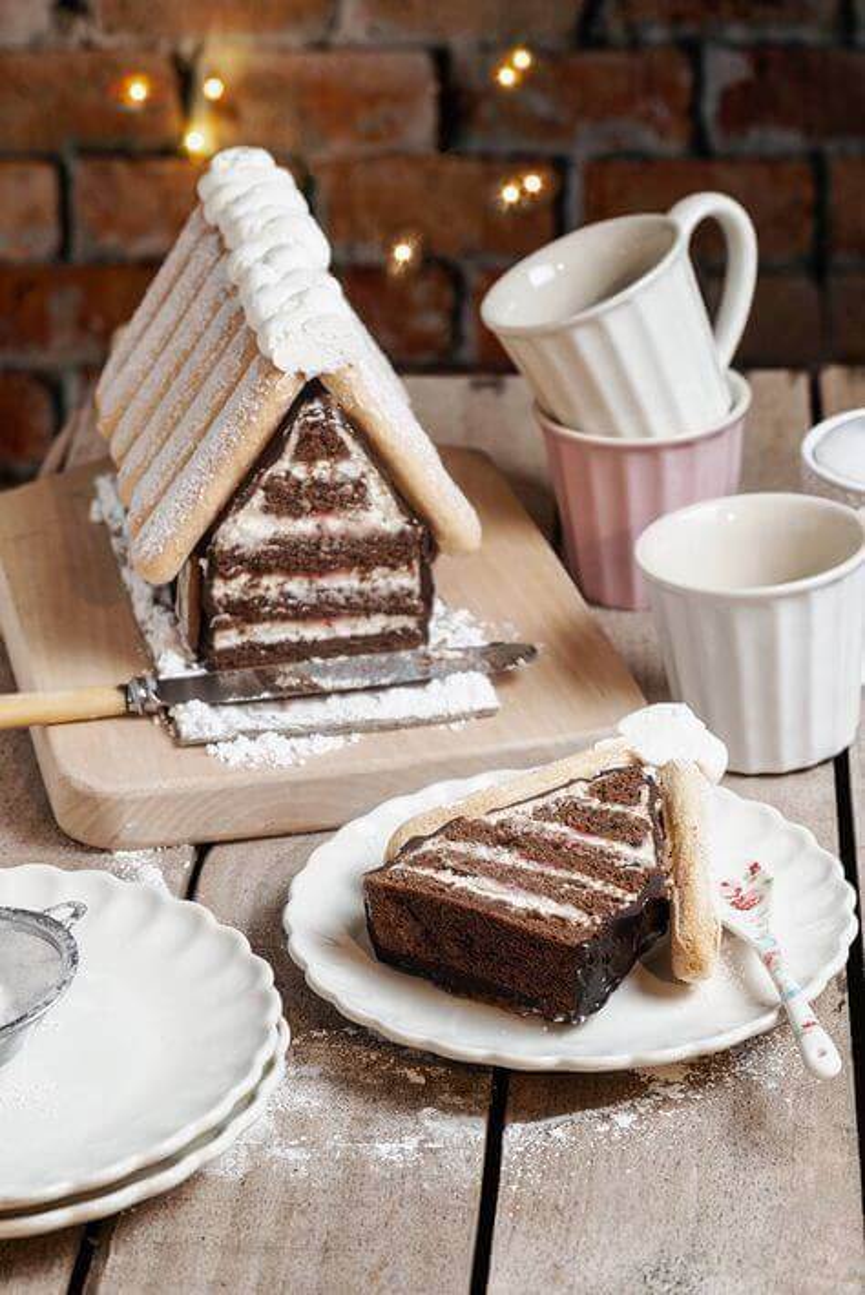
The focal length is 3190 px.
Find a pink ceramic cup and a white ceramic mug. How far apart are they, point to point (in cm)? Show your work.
Pink ceramic cup: pixel (634, 493), depth ~ 146.6 cm
White ceramic mug: pixel (626, 321), depth ~ 141.8 cm
Offset across the image ~ 7.4 cm
Depth offset = 146.6 - 141.8 = 4.8 cm
Straight-line distance = sqrt(offset across the image**2 + depth offset**2) = sqrt(7.4**2 + 4.8**2) = 8.8 cm
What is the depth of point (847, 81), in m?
1.97
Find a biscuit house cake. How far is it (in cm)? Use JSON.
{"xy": [270, 440], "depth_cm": 132.8}
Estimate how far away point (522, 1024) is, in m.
1.13
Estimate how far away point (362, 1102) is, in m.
1.12
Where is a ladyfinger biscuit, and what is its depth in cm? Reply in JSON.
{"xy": [513, 792], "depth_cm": 119.0}
